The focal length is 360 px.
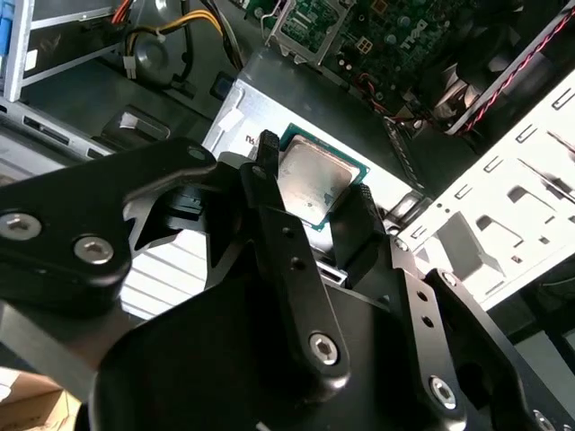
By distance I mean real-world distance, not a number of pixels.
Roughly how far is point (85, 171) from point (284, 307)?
2.20 inches

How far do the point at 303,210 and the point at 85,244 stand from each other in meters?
0.098

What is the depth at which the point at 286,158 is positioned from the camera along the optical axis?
0.140 metres

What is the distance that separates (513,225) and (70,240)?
475 millimetres

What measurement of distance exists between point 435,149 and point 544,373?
190.3 centimetres

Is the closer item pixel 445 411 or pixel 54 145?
pixel 445 411

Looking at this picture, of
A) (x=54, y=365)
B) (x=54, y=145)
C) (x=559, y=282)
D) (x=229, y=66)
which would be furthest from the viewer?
(x=559, y=282)

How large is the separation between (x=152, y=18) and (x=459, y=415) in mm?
361

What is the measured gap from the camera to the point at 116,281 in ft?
0.211

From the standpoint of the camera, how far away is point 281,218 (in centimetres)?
9.5

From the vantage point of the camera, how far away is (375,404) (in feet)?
0.223

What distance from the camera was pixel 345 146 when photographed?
215mm

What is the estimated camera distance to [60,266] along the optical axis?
61 mm

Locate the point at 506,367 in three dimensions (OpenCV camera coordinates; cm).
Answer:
(5.8, 4.0, 9.2)

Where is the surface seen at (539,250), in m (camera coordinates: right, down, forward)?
(0.327, 0.048, 0.454)

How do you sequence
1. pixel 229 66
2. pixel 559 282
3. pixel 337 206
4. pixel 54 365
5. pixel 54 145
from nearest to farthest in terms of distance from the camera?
pixel 54 365, pixel 337 206, pixel 54 145, pixel 229 66, pixel 559 282

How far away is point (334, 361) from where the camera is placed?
64 mm

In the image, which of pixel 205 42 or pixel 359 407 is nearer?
pixel 359 407

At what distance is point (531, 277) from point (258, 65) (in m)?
0.465

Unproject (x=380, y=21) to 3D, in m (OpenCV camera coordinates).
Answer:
(0.079, -0.162, 0.296)

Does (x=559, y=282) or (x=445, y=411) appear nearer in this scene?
(x=445, y=411)

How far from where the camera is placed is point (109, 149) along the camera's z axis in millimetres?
218

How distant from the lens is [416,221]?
227mm
